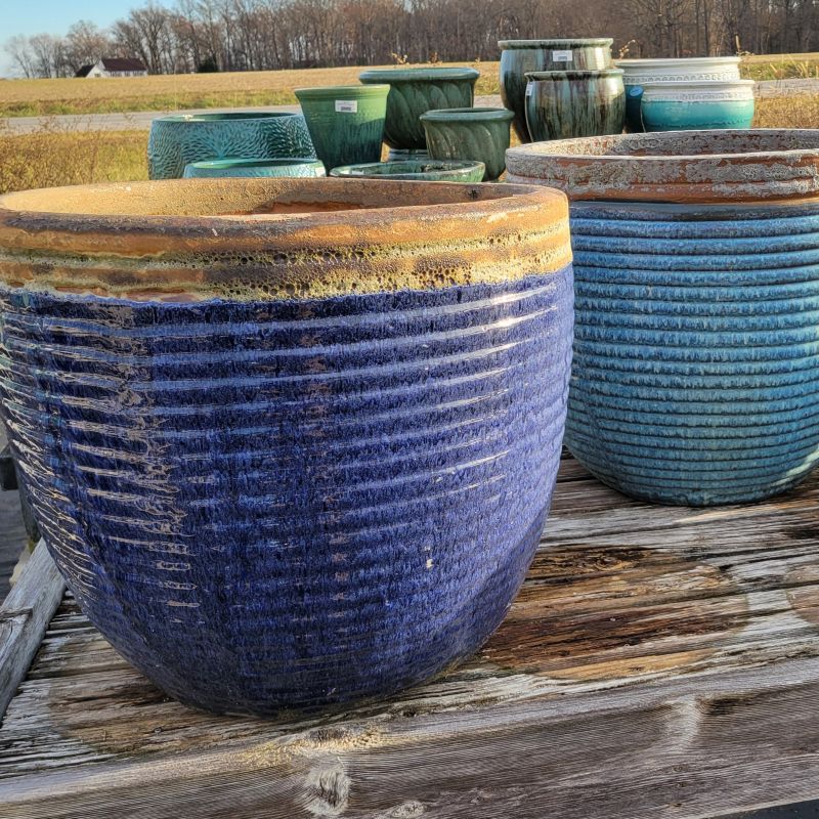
Question: Out of the teal glazed pot at (x=223, y=138) and the small green planter at (x=418, y=171), which has the greater longest dimension?
Answer: The teal glazed pot.

Question: Where along the depth axis is the small green planter at (x=418, y=171), counting from the camera?
Answer: Around 3.93 meters.

